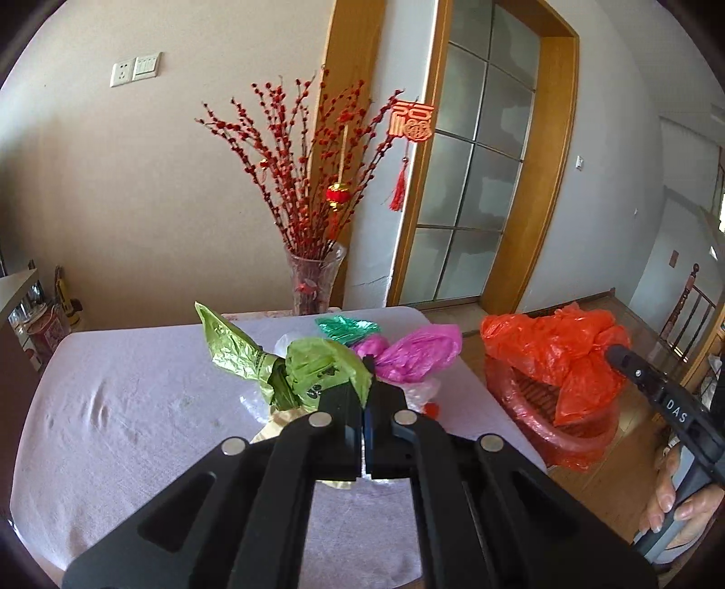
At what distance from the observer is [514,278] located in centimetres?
159.1

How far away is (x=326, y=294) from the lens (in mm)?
650

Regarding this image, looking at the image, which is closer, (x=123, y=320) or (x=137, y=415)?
(x=137, y=415)

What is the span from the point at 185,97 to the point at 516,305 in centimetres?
198.5

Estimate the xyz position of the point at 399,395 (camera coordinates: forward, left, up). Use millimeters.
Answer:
(93, -14, -35)

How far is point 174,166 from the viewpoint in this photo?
622mm

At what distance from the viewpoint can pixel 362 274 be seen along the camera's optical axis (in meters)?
1.080

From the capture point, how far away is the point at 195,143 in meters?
0.614

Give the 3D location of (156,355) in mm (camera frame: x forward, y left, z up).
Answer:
(315, 294, -86)

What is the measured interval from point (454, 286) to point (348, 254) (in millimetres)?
1013

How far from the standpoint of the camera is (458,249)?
5.239ft

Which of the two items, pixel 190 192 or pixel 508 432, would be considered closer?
pixel 508 432

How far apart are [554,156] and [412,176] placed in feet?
3.351

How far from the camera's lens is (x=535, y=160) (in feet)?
4.205

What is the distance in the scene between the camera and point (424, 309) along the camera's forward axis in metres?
1.763

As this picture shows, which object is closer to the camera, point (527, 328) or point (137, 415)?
point (527, 328)

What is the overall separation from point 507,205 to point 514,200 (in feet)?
0.192

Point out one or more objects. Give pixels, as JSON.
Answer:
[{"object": "crumpled green plastic bag", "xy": [313, 367]}]
